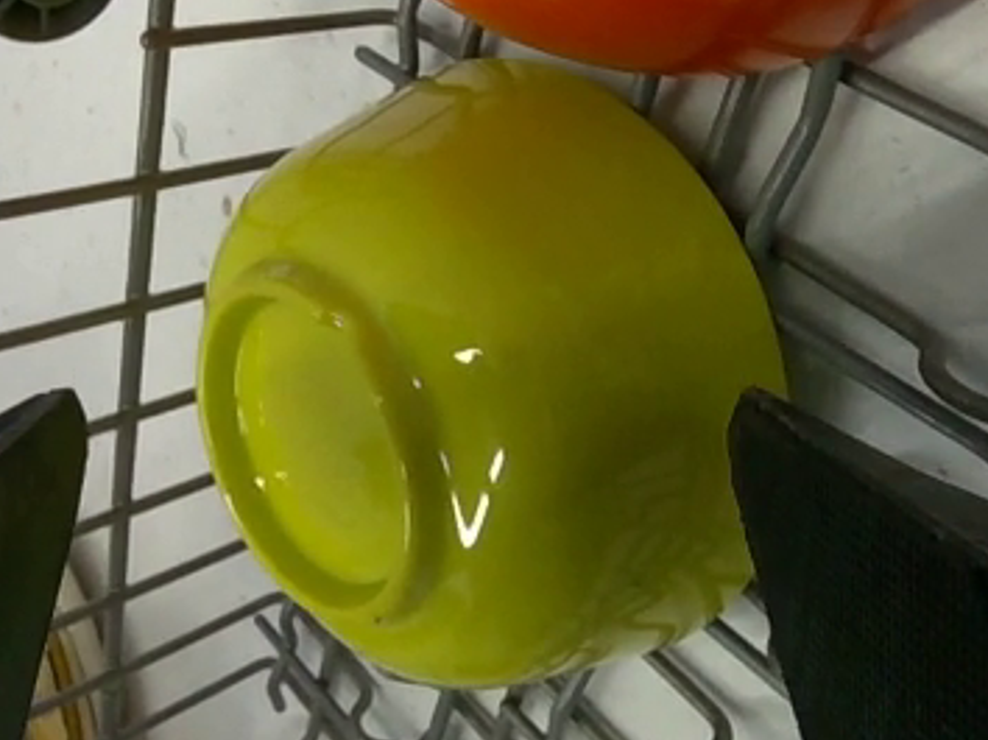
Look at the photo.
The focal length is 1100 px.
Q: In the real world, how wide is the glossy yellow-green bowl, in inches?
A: 3.9 in, roughly.
